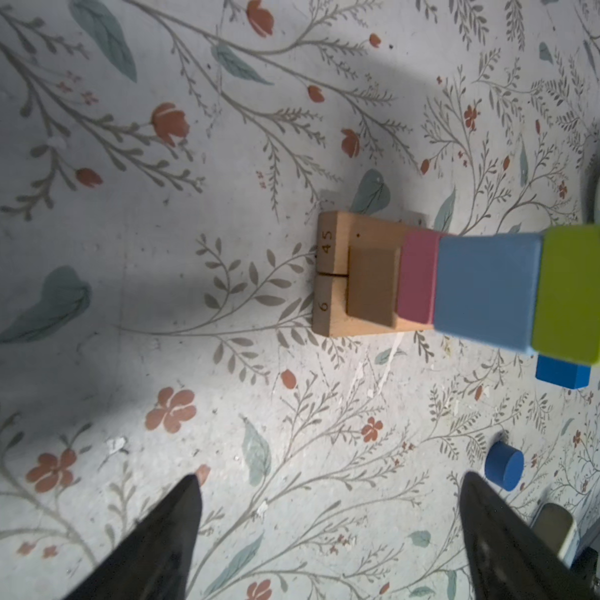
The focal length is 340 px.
Q: How far ahead, along the approach direction, is the dark-blue cube at <557, 371> from the gripper fingers? Round it.
A: 16 cm.
Q: Relative to the claw's center line in the wrist camera, how far up or down is the pink bar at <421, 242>? Round it.
A: Up by 5 cm.
Q: fingertips to the pink bar, forward component along the gripper's axis only? Round it.
A: 5 cm.
Q: How far do the fingertips need to slide left or right to match up with the dark-blue cube at <557, 371>? Round it.
A: Right by 19 cm.
Q: In order to align with the pink bar, should the arm translate left or right?
A: Right.
